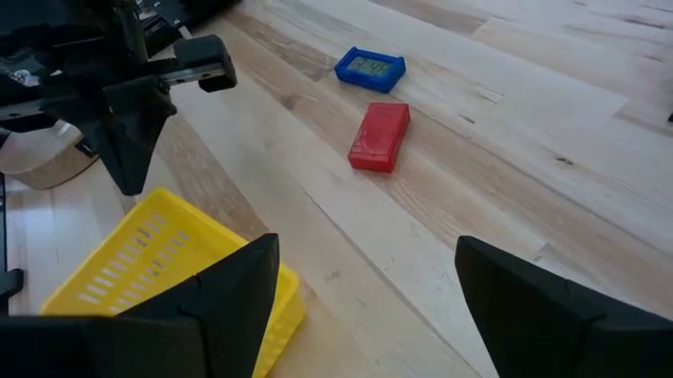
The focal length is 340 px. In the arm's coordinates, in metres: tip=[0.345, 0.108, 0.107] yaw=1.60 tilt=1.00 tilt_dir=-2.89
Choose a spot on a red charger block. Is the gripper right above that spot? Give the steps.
Red charger block: pixel (372, 155)
Spot straight below the gripper: (417, 333)
Gap right in the picture ~ -0.016 m
Gap up in the picture ~ 0.129 m
Picture right, in the arm's axes = (cos(yaw), sin(yaw)) = (cos(1.60), sin(1.60)) = (-0.029, 1.000)
Picture up, in the arm's axes = (-sin(yaw), cos(yaw)) = (-1.000, -0.029)
Move = gap right * picture right + gap up * picture up = -0.016 * (-0.029, 1.000) + 0.129 * (-1.000, -0.029) = (-0.129, -0.020) m
New position = tip + move = (0.345, 0.108) + (-0.129, -0.020) = (0.216, 0.088) m
Distance to move = sqrt((-0.129)**2 + (-0.020)**2) = 0.131 m
Lined up (within 0.02 m)? 0.131 >= 0.02, so no
